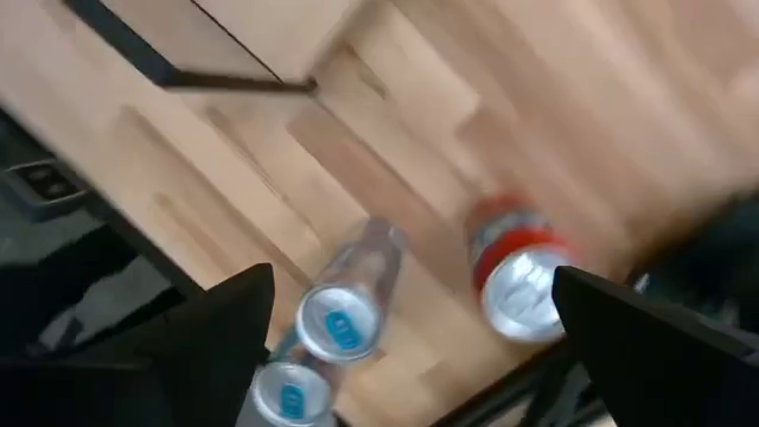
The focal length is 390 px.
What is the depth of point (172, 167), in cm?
35.5
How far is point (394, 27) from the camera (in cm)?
29.5
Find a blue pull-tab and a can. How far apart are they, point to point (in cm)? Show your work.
Blue pull-tab: at (349, 339), depth: about 22.3 cm
Can: at (340, 316), depth: about 22.0 cm
Offset in the image plane: about 1.5 cm
Depth offset = 22.3 - 22.0 = 0.3 cm
Straight-line distance = sqrt(offset in the image plane^2 + depth offset^2) = sqrt(1.5^2 + 0.3^2) = 1.5 cm
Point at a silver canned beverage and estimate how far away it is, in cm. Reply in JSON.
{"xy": [297, 383], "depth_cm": 23.5}
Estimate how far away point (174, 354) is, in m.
0.063
